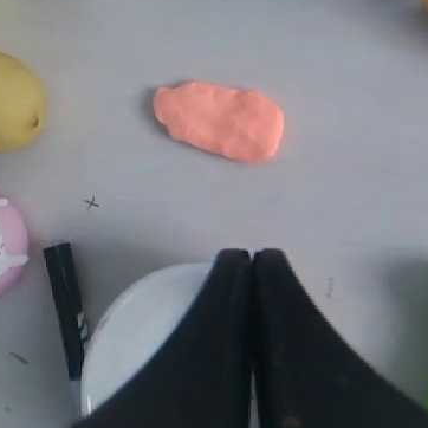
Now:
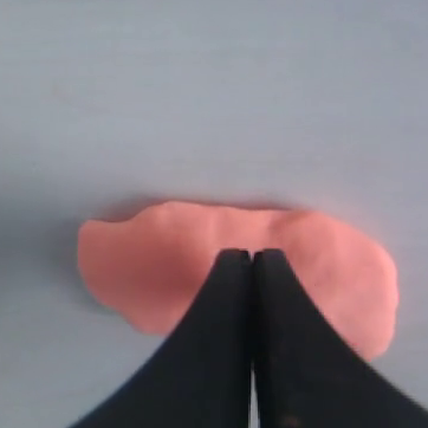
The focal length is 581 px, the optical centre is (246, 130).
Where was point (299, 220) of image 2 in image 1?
[247, 93]
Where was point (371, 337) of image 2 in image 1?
[267, 143]
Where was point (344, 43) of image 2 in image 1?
[280, 26]
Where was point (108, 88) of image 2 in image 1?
[183, 34]
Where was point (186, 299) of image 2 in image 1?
[194, 121]
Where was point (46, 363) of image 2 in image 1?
[125, 161]
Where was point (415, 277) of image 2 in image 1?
[295, 132]
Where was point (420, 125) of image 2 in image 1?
[305, 63]
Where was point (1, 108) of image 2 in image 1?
[137, 39]
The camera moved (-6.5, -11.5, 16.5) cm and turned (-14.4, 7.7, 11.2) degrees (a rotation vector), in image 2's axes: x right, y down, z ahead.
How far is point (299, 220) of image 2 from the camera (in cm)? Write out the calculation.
Match in image 1: (247, 93)
Lens distortion: small
Corrected for the turn = (247, 93) rotated by (14.4, -7.7, -11.2) degrees = (144, -51)
Parallax in y = -51 - 220 = -271 px
Pixels from centre = -51 - 130 = -181 px
Depth = (focal length × move down - pixels from centre × move ahead) / parallax = (581 × (-11.5) - (-181) × 16.5) / (-271) = (-6681.5 - (-2986.5)) / (-271) = -3695 / (-271) = 13.6 cm
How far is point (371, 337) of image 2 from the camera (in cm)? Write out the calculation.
Match in image 1: (267, 143)
Lens distortion: small
Corrected for the turn = (267, 143) rotated by (14.4, -7.7, -11.2) degrees = (176, -2)
Parallax in y = -2 - 337 = -339 px
Pixels from centre = -2 - 130 = -132 px
Depth = (focal length × move down - pixels from centre × move ahead) / parallax = (581 × (-11.5) - (-132) × 16.5) / (-339) = (-6681.5 - (-2178)) / (-339) = -4503.5 / (-339) = 13.3 cm
